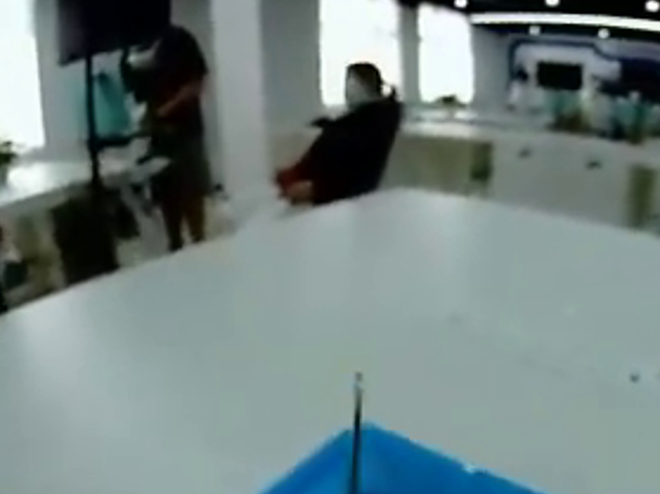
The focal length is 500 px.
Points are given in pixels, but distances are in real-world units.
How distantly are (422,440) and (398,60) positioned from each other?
5.83 metres

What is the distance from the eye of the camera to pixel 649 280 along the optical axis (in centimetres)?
61.4

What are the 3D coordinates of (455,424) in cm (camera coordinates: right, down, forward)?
(9.6, 13.3, 35.5)

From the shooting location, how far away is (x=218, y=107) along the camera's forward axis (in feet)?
13.85

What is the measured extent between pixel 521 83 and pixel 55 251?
16.418 ft

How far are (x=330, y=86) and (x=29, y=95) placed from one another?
9.559 ft

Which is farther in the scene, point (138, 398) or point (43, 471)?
point (138, 398)

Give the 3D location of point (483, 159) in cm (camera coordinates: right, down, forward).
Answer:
(124.8, -73.9, 394.9)

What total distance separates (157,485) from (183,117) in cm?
238.9

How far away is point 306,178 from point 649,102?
170.36 inches

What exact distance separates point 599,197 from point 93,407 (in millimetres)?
2526

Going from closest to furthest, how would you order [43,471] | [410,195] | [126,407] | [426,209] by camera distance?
[43,471], [126,407], [426,209], [410,195]

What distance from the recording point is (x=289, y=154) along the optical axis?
13.958ft

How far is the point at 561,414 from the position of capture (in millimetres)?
354

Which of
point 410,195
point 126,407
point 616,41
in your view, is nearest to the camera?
point 126,407

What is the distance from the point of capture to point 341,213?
0.97 metres

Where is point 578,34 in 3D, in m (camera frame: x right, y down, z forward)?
(2.696, -2.449, 4.732)

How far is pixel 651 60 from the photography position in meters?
4.15

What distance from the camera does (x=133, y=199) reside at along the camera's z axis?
225.4cm

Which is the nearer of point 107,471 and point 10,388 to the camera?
point 107,471

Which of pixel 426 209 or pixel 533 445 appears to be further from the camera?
pixel 426 209

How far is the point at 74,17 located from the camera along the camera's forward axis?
1.62 meters

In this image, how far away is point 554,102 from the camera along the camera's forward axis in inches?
195.13
